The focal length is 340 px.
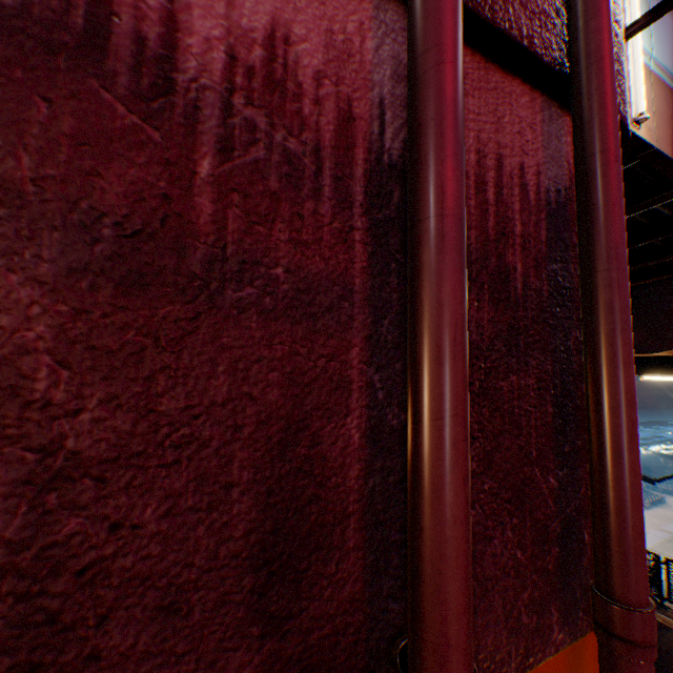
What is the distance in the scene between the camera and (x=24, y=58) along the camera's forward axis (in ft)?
2.69

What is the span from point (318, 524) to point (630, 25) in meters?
5.14

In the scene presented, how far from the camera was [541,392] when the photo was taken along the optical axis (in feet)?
5.43

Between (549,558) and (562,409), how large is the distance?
27.8 inches

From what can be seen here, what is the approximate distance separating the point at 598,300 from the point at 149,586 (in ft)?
6.60

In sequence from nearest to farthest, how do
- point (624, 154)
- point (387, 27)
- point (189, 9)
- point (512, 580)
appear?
point (189, 9) → point (387, 27) → point (512, 580) → point (624, 154)

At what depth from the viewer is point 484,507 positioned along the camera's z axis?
142 centimetres

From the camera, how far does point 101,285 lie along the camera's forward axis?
85 cm

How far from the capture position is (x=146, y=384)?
0.88m

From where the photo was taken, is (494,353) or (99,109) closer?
(99,109)

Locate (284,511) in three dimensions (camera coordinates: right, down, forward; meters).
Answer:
(-0.16, 0.53, 1.02)

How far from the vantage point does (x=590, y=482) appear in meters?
1.58

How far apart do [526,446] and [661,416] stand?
56466 millimetres

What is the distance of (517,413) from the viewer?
156cm

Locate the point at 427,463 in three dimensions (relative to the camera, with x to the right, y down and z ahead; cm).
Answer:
(27, 38, 100)

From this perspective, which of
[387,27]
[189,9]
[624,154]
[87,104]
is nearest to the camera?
[87,104]

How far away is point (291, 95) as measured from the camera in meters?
1.14

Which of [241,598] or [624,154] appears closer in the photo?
[241,598]

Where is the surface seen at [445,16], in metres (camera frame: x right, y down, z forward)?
(0.36, -1.07, 1.12)

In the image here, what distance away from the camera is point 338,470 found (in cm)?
112

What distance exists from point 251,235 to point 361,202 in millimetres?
444

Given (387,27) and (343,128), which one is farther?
(387,27)

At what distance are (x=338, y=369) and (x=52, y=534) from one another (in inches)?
32.7
